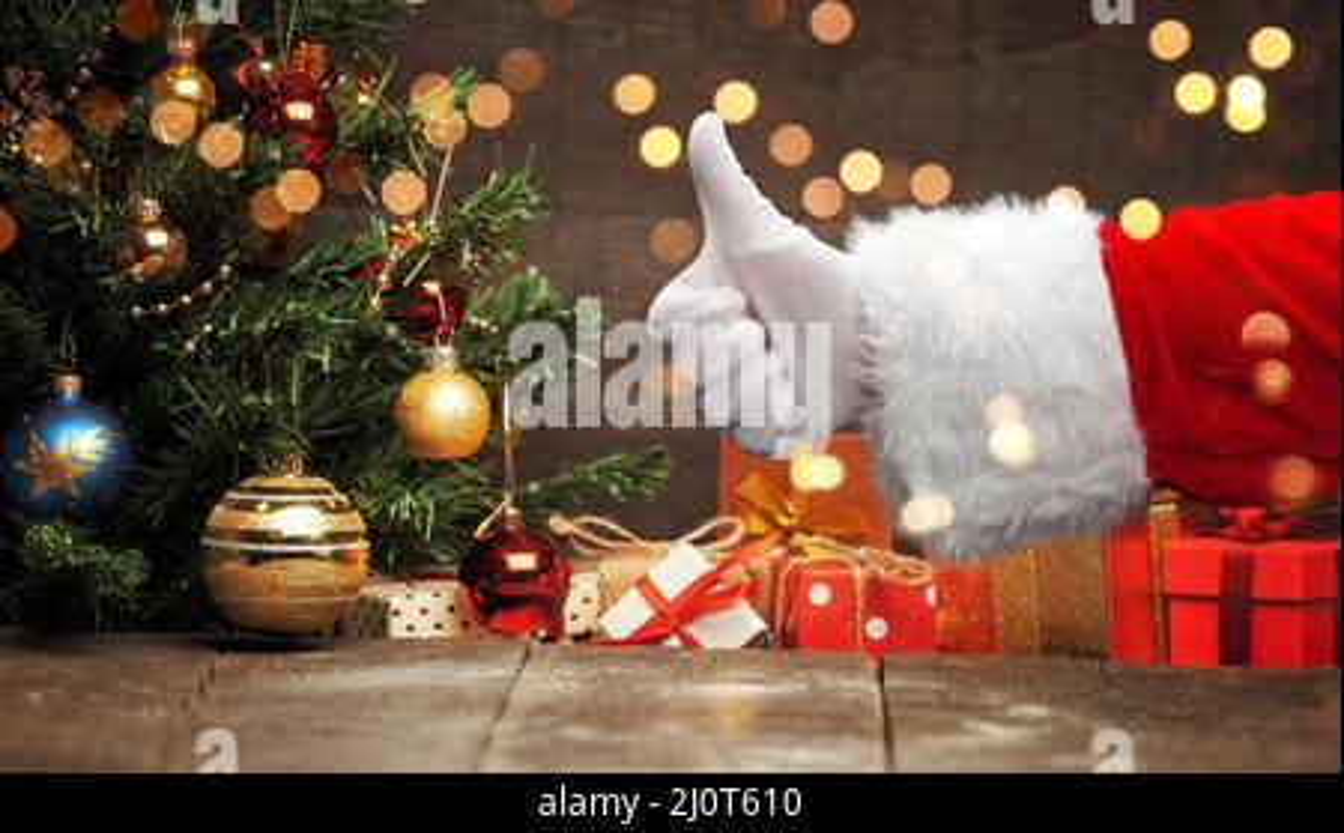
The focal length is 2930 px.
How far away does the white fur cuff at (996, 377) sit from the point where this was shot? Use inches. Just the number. 48.9
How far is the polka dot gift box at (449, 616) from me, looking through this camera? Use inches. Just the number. 63.3
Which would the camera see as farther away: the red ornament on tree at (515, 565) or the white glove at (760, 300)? red ornament on tree
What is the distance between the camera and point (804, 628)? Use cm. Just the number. 166.2
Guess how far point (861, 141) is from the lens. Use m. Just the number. 2.011
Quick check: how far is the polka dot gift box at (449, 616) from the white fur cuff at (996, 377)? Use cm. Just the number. 46.5
